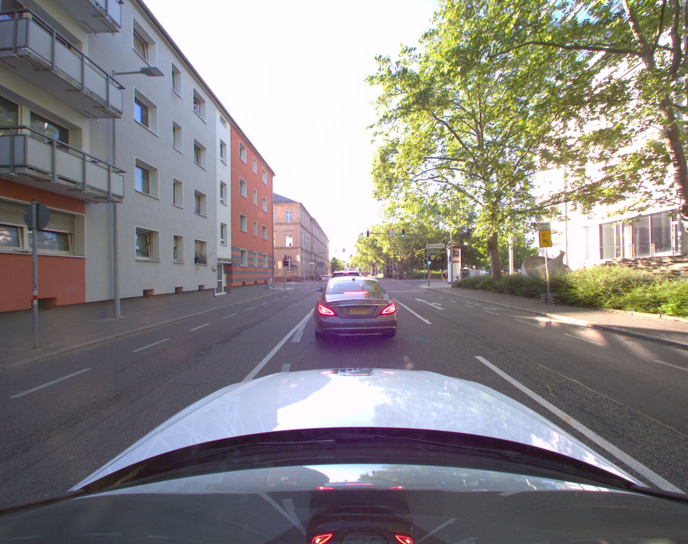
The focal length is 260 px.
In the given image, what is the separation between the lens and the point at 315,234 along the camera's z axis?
63.0m

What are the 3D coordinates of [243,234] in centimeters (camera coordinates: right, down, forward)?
(-831, -282, 2021)

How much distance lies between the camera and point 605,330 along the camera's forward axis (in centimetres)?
680

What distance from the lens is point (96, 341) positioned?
6286 mm

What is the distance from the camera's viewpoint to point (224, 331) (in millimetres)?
7193

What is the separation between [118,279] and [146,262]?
5.49ft

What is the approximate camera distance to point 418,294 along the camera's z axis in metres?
17.9

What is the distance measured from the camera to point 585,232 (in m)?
24.2

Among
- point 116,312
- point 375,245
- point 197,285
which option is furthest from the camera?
point 375,245

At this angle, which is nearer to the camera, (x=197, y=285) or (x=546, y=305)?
(x=546, y=305)

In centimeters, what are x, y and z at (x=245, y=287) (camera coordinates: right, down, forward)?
(-838, 138, 2095)

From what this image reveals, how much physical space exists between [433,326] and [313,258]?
5111 centimetres

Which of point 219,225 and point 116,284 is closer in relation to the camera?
point 116,284

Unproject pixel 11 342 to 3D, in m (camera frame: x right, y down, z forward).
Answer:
(-7.83, 1.65, 5.97)

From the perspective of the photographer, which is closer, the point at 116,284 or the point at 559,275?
the point at 116,284

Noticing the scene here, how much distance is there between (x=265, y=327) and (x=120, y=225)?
7037 mm

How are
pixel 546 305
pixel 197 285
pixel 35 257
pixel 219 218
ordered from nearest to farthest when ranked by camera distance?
pixel 35 257 < pixel 546 305 < pixel 197 285 < pixel 219 218

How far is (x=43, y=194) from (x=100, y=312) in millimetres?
3946

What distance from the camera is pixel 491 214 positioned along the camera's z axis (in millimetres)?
16855

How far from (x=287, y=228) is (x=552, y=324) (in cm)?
4177

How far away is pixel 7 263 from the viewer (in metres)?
6.35

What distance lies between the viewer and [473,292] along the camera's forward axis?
17.0 metres

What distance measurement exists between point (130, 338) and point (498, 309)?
40.9ft
